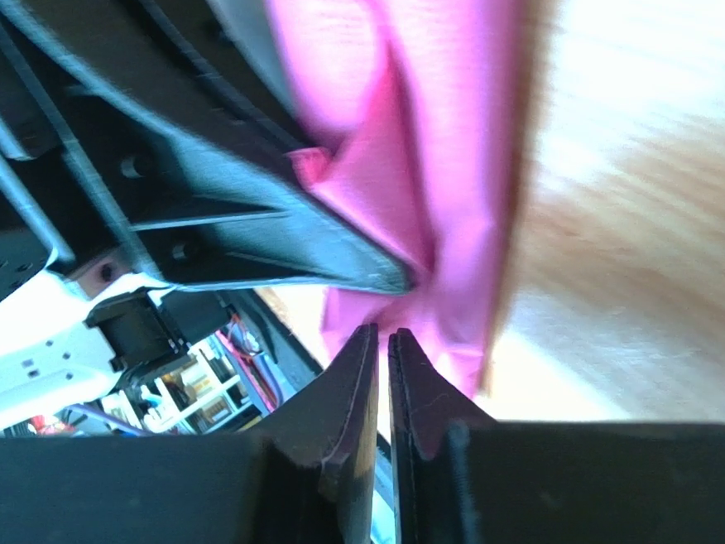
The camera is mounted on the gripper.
- Which sits in front relative to the camera, the point at 318,137 or the point at 371,14?
A. the point at 371,14
B. the point at 318,137
- A.
- Which one's further back, the point at 387,194 or the point at 181,260?
A. the point at 387,194
B. the point at 181,260
- B.
- Would the point at 120,332 be more than 10 in from the camera in this shot?
A. Yes
B. No
- A.
- What is the true 3D distance from the point at 371,14 to the point at 181,260?
A. 3.9 in
B. 1.9 in
- A.
